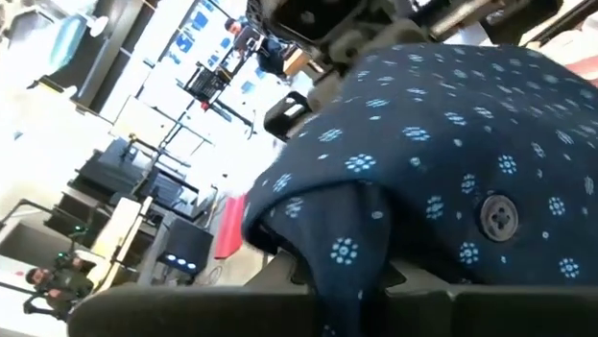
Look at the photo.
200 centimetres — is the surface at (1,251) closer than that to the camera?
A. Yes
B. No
B
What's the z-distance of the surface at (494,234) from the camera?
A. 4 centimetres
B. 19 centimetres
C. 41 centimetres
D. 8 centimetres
D
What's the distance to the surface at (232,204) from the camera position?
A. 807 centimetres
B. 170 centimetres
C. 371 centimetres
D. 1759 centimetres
C
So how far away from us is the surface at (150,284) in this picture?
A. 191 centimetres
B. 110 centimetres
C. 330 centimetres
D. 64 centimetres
C
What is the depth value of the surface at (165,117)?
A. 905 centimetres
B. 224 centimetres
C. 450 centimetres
C
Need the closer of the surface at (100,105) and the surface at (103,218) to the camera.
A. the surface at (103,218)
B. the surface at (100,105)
A
